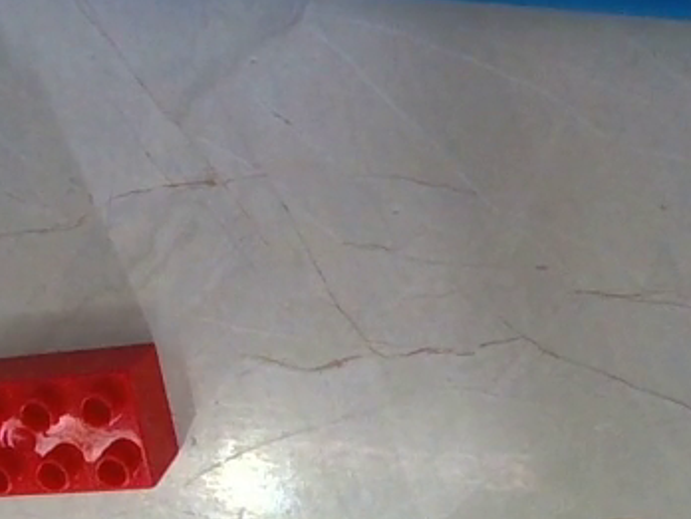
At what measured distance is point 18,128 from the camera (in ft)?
0.621

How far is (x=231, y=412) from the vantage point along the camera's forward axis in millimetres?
201

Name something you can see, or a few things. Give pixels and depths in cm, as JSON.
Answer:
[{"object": "pale marbled tabletop", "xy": [513, 293], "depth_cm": 18.4}, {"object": "red studded plastic brick", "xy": [40, 422], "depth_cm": 18.5}]

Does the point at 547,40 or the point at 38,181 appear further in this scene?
the point at 38,181

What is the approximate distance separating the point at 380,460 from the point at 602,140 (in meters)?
0.094

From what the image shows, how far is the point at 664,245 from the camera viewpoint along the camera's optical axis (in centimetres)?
17.7

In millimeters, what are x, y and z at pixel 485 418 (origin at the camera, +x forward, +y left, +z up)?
(193, -34, -39)

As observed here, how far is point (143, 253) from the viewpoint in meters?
0.193

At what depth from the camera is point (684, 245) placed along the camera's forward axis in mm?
176

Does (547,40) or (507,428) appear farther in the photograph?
(507,428)

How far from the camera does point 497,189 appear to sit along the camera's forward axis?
0.179 m

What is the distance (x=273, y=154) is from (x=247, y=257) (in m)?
0.026

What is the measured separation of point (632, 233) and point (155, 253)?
112mm

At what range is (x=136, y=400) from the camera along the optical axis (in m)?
0.184

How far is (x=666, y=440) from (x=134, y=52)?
0.511 ft

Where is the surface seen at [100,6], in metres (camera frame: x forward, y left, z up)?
(0.180, 0.057, 0.059)

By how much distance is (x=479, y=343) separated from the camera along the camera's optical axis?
188mm

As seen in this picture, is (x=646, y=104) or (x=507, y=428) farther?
(x=507, y=428)
